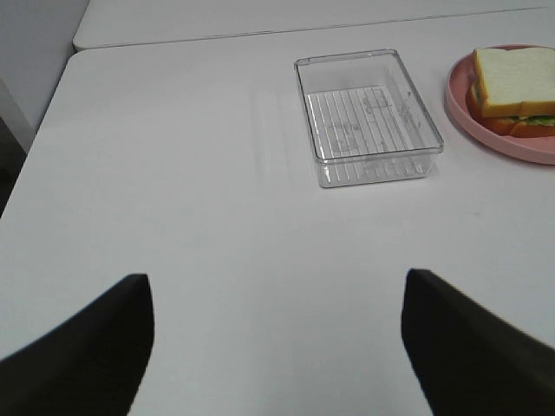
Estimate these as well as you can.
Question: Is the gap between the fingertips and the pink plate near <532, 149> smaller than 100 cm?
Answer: Yep.

